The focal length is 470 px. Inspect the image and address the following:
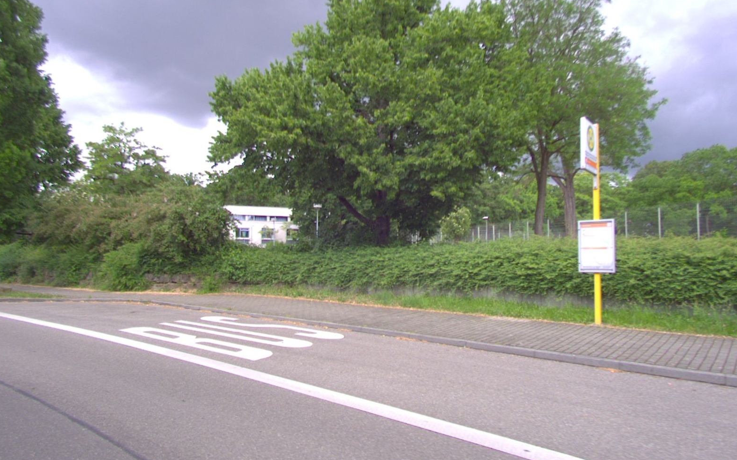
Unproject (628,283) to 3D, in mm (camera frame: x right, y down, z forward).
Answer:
(4859, 982, 8929)

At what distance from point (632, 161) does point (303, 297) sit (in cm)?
1446

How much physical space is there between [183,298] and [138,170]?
1860 inches

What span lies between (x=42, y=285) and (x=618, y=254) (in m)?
20.0

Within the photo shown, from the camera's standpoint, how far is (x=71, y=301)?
13.2 metres

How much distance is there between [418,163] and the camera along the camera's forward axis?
41.7ft

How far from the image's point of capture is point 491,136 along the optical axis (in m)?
13.0

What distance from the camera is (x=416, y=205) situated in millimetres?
15489

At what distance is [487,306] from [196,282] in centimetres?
947

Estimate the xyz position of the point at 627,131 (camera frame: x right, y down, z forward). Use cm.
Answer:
(1019, -377, 1893)

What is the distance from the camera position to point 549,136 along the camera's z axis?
1929cm

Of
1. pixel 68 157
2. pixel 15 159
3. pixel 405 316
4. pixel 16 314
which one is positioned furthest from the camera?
pixel 68 157

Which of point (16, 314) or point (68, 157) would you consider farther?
point (68, 157)

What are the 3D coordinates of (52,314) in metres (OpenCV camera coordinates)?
(-7.51, 1.95, 10.88)

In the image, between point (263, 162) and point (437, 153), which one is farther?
point (263, 162)

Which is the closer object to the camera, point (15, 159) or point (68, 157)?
point (15, 159)

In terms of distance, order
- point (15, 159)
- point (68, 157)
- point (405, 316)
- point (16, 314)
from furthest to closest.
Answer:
1. point (68, 157)
2. point (15, 159)
3. point (16, 314)
4. point (405, 316)

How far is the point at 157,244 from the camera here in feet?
48.3

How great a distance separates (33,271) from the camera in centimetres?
1913

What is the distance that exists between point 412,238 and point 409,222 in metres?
1.03

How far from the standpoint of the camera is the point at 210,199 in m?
15.9

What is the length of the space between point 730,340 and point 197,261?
1372 centimetres

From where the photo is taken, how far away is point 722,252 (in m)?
8.34
